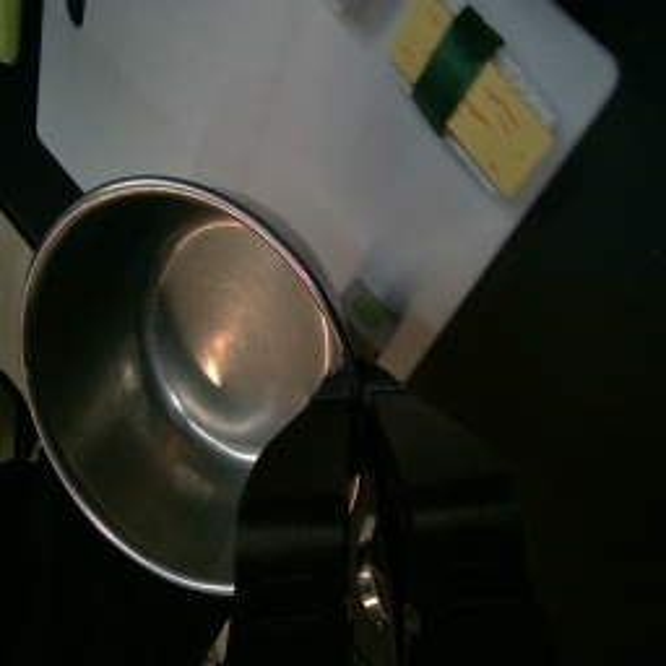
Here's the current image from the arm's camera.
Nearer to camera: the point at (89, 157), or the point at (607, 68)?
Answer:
the point at (607, 68)
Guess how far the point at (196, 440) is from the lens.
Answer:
around 17.0 cm
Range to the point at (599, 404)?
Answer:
around 22.2 cm
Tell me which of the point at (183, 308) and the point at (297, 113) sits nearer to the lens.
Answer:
the point at (183, 308)
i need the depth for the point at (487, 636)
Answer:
around 6.4 cm
